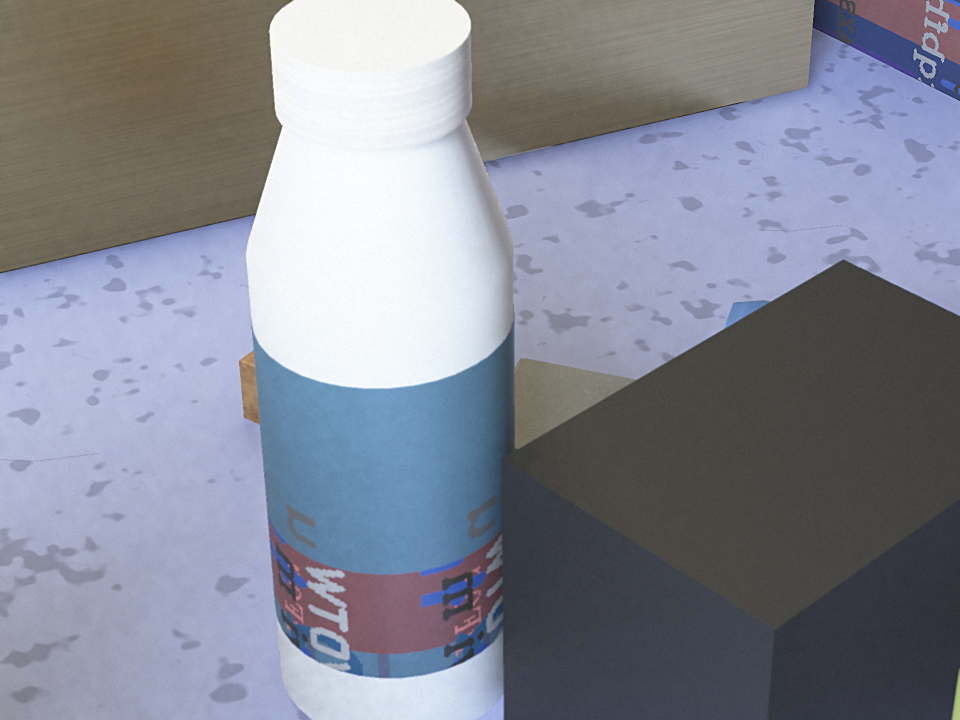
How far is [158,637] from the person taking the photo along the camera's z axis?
41.5cm

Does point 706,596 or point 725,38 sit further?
point 725,38

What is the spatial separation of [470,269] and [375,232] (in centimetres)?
1.7

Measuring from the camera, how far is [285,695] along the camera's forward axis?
0.402 m

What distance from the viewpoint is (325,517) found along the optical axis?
366 millimetres

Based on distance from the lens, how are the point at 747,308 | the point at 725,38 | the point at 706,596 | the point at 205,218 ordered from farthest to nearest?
the point at 725,38, the point at 205,218, the point at 747,308, the point at 706,596

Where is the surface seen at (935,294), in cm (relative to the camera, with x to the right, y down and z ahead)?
(10.2, -1.5, 50.6)

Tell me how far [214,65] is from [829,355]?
18.5 centimetres

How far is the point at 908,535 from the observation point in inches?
13.48

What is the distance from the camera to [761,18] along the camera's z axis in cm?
56.4

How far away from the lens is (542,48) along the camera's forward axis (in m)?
0.542

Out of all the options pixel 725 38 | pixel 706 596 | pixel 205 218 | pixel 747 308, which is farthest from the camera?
pixel 725 38

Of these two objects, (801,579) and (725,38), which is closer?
(801,579)

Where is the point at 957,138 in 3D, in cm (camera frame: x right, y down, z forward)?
(11.9, -5.5, 56.5)

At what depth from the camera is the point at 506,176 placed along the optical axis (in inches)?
21.73

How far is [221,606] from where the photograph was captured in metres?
0.422

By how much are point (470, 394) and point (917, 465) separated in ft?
0.234

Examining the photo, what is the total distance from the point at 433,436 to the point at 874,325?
84mm

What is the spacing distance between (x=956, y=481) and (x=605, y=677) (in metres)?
0.064

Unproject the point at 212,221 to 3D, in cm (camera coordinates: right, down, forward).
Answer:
(-6.3, -3.2, 52.9)

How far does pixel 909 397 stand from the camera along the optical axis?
0.372m

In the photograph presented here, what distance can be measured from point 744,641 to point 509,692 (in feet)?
0.218
